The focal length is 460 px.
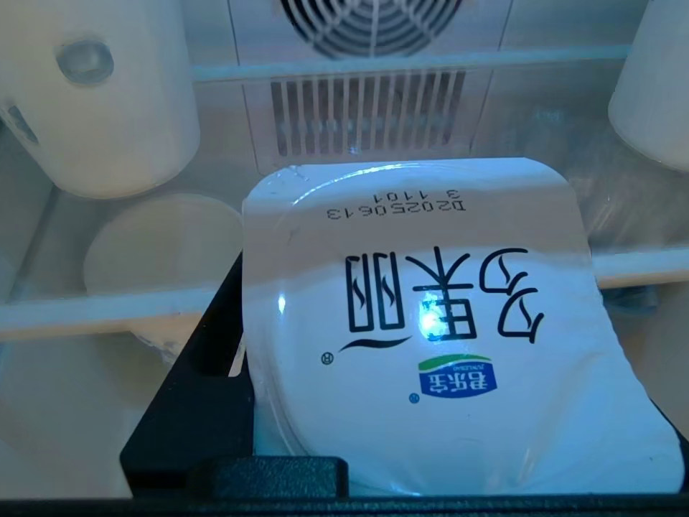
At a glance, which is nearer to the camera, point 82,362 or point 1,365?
point 1,365

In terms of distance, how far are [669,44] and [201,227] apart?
0.181m

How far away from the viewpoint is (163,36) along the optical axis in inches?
5.20

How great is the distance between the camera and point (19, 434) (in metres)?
0.176

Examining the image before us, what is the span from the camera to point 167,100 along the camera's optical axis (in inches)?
5.65

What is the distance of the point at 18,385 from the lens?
17.6 cm

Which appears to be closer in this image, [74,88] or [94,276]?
[74,88]

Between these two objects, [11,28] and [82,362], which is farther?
[82,362]

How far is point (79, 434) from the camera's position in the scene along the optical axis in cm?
21.2

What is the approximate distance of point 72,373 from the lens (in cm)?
21.0

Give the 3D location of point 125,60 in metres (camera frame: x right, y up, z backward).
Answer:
(-0.059, 0.053, -0.123)

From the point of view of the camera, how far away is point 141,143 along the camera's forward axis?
0.144 m

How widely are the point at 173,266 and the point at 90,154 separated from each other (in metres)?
0.068

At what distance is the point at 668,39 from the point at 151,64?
0.478ft

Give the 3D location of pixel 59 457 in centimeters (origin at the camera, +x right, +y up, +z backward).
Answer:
(-12.4, -8.7, -19.9)

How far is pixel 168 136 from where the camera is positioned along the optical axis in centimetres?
15.2

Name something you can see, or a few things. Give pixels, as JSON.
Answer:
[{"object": "cup", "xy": [433, 323]}, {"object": "fan", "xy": [372, 21]}]

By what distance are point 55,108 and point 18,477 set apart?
14.2 cm
